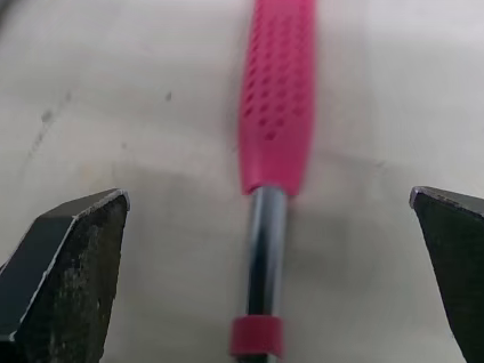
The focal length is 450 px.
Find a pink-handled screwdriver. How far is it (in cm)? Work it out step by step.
Position in the image: (277, 94)
Edges: (241, 175), (301, 177)
Apparent span = √((301 − 241)² + (177 − 175)²) = 60 px
Real span ≈ 1.6 cm
Depth = focal length × real span ÷ apparent span = 450 × 1.6 ÷ 60 = 12.0 cm
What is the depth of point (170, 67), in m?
0.140
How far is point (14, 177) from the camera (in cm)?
12.4
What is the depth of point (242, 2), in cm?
15.2
